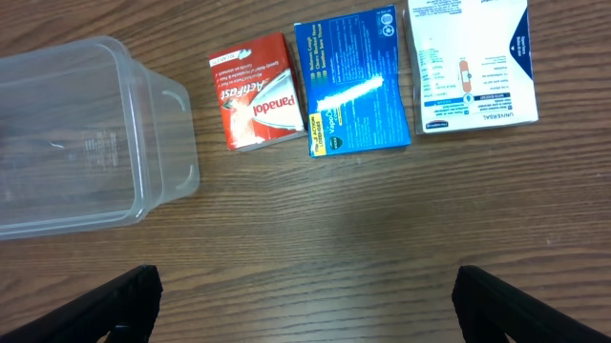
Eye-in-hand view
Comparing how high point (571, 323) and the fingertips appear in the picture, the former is lower.
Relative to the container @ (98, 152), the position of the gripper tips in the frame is lower.
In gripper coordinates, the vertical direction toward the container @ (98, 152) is down.
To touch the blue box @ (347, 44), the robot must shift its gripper 3.4 cm right, 6.0 cm up and 19.6 cm forward.
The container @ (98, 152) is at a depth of 33.2 cm.
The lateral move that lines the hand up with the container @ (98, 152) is 22.2 cm left.
